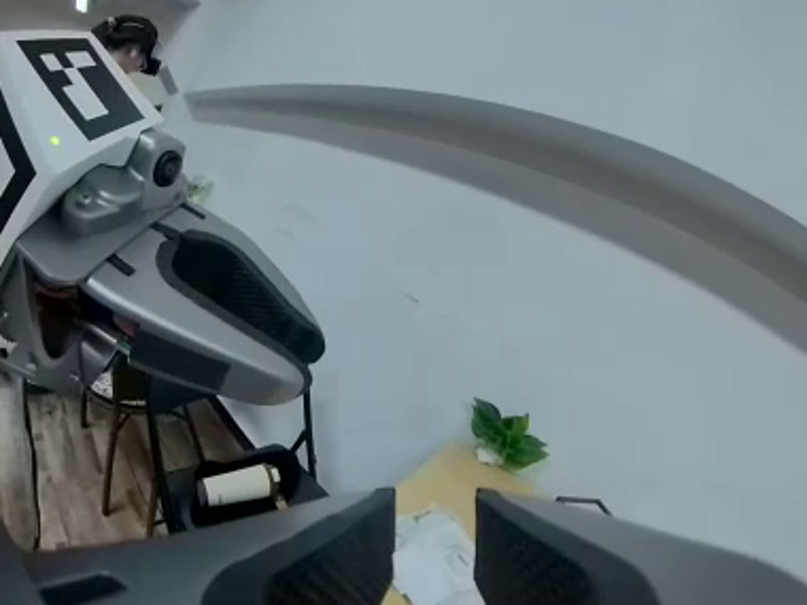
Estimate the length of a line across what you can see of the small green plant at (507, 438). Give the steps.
Actual span ≈ 18.6 cm
Endpoints: (472, 427), (544, 451)
Span in pixels = √((544 - 472)² + (451 - 427)²) = 76 px
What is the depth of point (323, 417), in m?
1.08
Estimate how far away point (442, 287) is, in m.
0.86
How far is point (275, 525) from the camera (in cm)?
7.4
